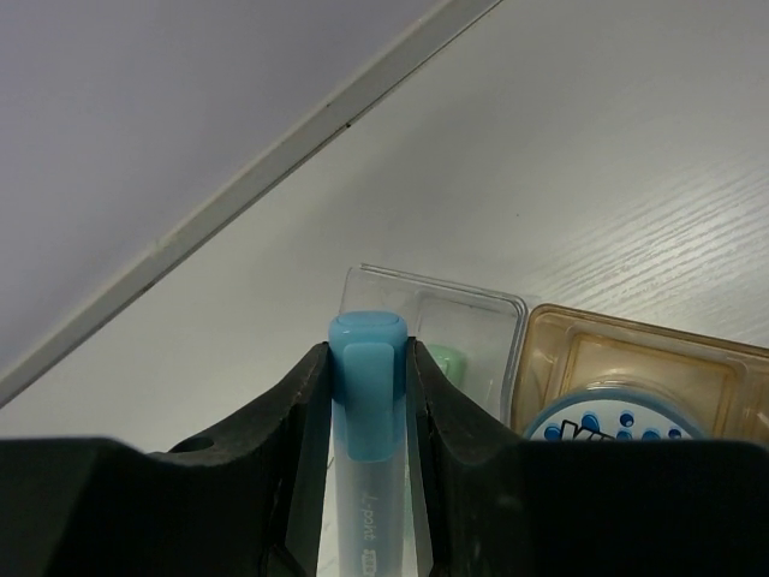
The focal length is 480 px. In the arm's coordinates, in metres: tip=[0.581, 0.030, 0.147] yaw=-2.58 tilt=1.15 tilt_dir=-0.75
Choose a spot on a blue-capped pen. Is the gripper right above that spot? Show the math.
Blue-capped pen: at (367, 339)
Going straight down, the gripper lands at: (370, 353)
Error right in the picture ≈ 0.007 m
Error up in the picture ≈ 0.003 m
Picture right, in the arm's axes = (cos(yaw), sin(yaw)) = (cos(-2.58), sin(-2.58)) = (-0.846, -0.533)
Picture up, in the arm's axes = (-sin(yaw), cos(yaw)) = (0.533, -0.846)
Move = error right × picture right + error up × picture up = 0.007 × (-0.846, -0.533) + 0.003 × (0.533, -0.846) = (-0.004, -0.006) m
Goal = tip + move = (0.581, 0.030) + (-0.004, -0.006) = (0.577, 0.024) m
Distance to move = √((-0.004)² + (-0.006)²) = 0.007 m
Lined up (within 0.02 m)? 0.007 < 0.02, so yes
